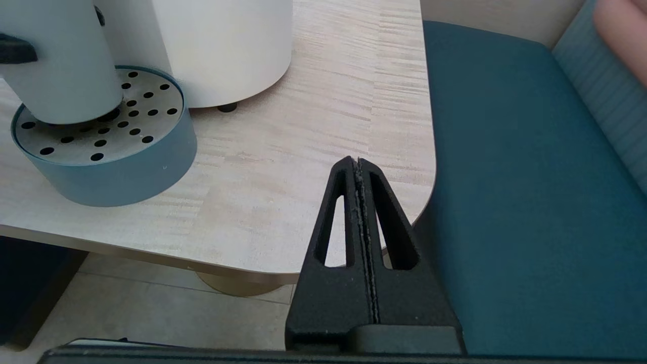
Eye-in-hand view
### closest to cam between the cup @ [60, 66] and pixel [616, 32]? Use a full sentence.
Out of the cup @ [60, 66] and pixel [616, 32], closest to the camera is the cup @ [60, 66].

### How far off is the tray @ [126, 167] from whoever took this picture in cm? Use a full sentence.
The z-distance from the camera to the tray @ [126, 167] is 22.8 centimeters.

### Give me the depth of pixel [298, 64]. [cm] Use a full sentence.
Looking through the camera, pixel [298, 64] is about 39.8 centimeters away.

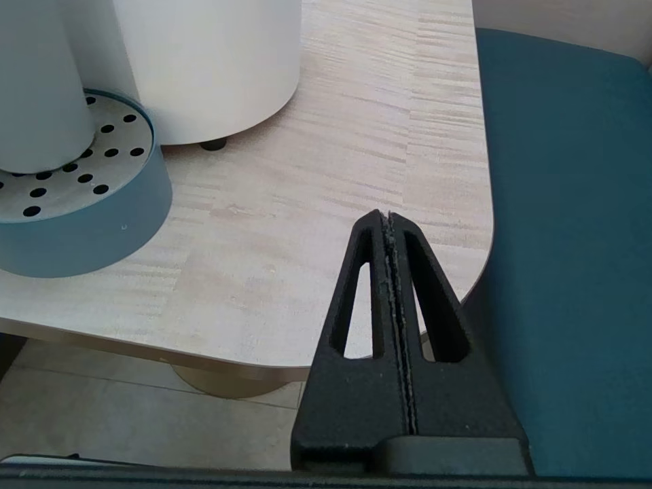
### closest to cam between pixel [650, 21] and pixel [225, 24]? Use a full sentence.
Out of pixel [650, 21] and pixel [225, 24], closest to the camera is pixel [225, 24].

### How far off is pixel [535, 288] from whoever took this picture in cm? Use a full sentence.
The z-distance from the camera to pixel [535, 288] is 58.2 centimeters.

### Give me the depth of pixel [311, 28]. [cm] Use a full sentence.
Looking through the camera, pixel [311, 28] is about 46.4 centimeters away.

